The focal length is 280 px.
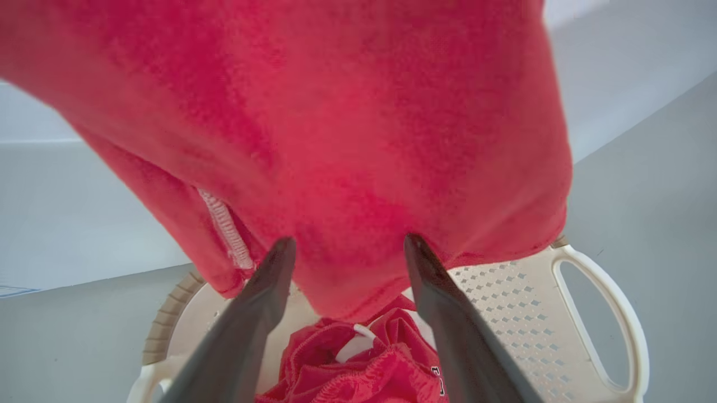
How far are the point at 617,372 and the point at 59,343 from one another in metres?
0.575

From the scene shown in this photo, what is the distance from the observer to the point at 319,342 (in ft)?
0.733

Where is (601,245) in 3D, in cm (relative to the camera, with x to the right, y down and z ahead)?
(31.5, 6.4, 34.2)

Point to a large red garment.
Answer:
[336,140]

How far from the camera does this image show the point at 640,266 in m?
0.336

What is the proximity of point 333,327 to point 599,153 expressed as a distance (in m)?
0.461

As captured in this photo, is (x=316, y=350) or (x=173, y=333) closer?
(x=173, y=333)

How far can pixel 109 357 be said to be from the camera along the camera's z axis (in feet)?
0.804

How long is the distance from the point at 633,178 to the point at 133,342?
0.667 m

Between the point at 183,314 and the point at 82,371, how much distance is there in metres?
0.205

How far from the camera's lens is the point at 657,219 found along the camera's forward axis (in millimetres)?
368

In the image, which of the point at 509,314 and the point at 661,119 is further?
the point at 661,119

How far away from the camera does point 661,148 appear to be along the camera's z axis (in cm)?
42.4

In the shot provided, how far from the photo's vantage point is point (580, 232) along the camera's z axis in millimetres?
346

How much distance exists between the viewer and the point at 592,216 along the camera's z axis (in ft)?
1.171

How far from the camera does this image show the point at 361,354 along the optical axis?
0.207 metres

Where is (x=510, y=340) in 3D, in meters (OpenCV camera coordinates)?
(0.138, 0.130, 0.242)

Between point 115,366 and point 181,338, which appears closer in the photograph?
point 181,338
